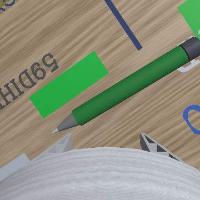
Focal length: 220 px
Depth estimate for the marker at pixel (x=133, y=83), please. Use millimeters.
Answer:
approx. 159 millimeters
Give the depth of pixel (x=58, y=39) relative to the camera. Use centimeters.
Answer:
approx. 17.7 centimeters
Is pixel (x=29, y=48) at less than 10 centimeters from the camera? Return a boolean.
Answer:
false
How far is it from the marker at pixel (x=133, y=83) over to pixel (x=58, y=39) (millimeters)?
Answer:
approx. 71 millimeters
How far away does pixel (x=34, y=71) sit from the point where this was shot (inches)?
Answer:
approx. 7.1 inches
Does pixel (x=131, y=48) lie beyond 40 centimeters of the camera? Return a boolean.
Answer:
false
